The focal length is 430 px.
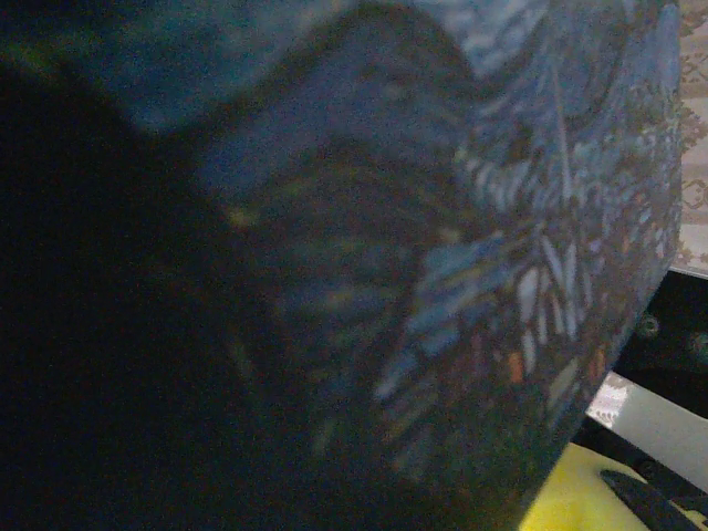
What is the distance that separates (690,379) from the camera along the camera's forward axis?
0.14 metres
